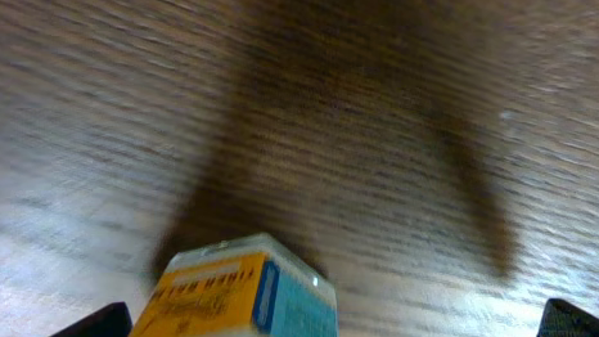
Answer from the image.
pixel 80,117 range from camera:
9 centimetres
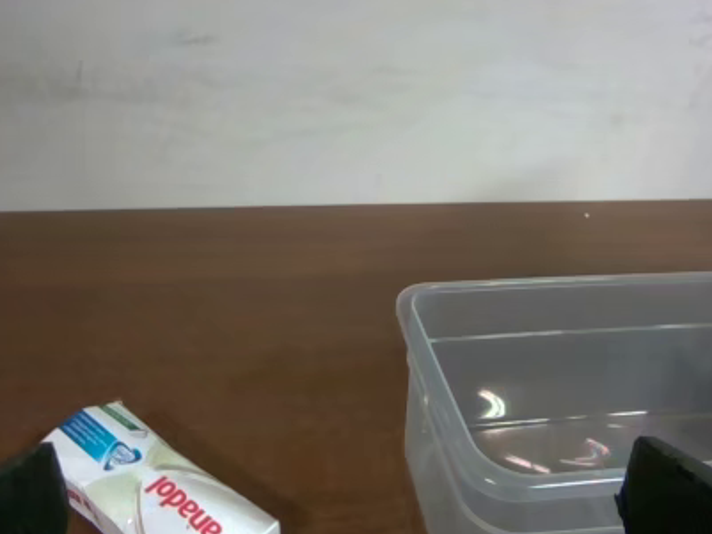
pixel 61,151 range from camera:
56 centimetres
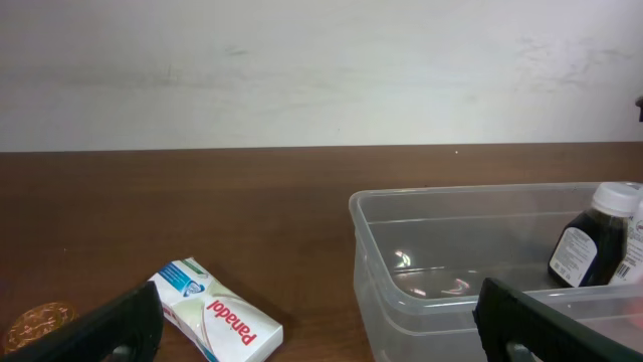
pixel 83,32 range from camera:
49 centimetres
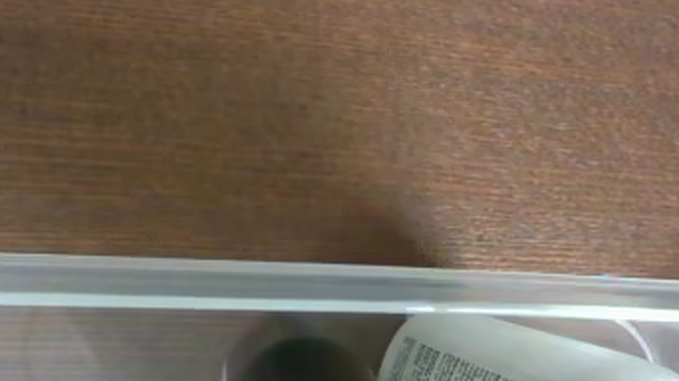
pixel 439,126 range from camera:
20 centimetres
